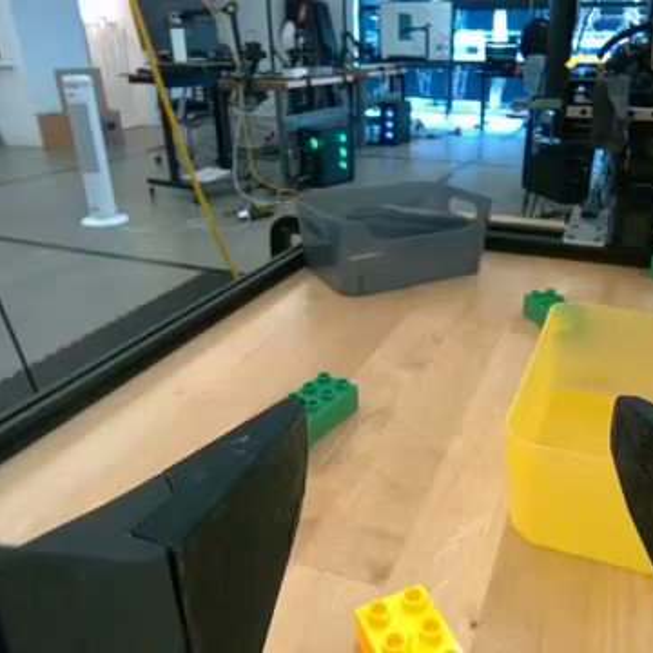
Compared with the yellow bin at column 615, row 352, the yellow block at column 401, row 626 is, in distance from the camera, closer.
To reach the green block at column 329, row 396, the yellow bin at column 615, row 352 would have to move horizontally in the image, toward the left.
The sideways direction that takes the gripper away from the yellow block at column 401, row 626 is right.
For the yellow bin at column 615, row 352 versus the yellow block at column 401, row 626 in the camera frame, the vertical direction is up.
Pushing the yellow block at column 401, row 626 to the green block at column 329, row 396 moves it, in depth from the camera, farther
